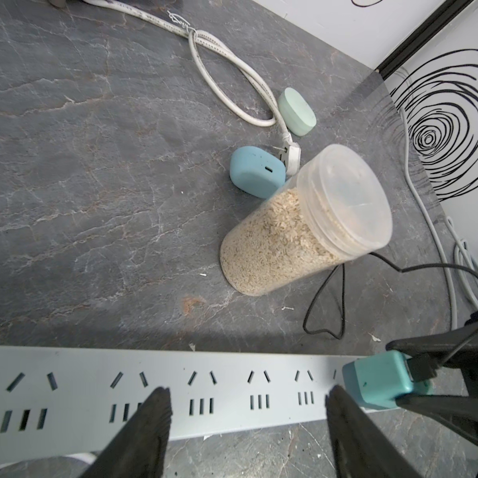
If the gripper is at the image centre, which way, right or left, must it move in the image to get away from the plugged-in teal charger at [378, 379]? left
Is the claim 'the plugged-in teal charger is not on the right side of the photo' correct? no
